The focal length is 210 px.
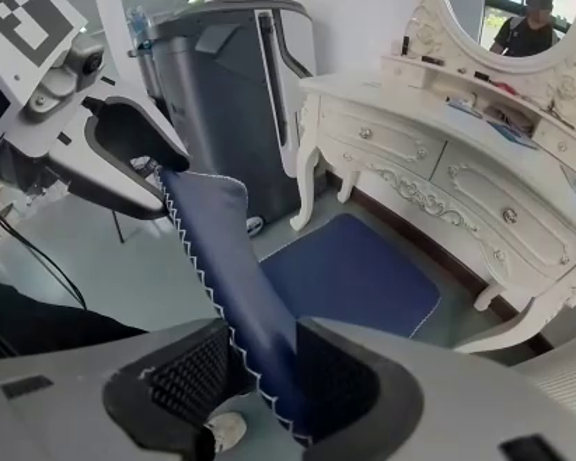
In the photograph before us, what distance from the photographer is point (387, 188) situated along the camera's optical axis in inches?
44.27

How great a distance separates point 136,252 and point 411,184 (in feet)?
4.482

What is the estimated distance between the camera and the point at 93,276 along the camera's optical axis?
3.133ft

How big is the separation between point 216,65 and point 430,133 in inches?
26.20

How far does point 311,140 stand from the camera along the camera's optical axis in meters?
0.752

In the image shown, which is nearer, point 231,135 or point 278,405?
point 278,405

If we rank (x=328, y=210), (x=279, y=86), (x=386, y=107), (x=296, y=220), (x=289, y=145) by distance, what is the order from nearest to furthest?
(x=386, y=107) < (x=279, y=86) < (x=289, y=145) < (x=296, y=220) < (x=328, y=210)

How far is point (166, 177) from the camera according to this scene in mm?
169

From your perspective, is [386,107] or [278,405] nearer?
[278,405]

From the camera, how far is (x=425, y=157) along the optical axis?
1.531ft

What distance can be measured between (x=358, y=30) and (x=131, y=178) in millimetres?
1070

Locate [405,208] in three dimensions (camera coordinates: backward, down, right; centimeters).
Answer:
(-109.3, -11.5, 64.3)

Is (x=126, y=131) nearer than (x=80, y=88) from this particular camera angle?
No

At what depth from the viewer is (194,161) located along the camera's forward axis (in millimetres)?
868

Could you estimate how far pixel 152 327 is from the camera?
0.830m

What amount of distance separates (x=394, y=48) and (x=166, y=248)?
1.413 m

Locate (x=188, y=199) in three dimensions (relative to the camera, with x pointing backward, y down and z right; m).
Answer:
(-0.153, -0.024, -0.078)

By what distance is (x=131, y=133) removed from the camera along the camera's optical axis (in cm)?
15.4

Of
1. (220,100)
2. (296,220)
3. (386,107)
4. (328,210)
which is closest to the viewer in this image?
(386,107)

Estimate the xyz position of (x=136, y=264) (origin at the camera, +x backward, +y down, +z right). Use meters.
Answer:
(-1.027, 0.205, -0.856)

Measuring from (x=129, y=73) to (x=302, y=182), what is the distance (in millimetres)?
1933

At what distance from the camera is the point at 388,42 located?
2.051ft

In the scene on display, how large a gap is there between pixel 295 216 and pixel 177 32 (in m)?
1.010
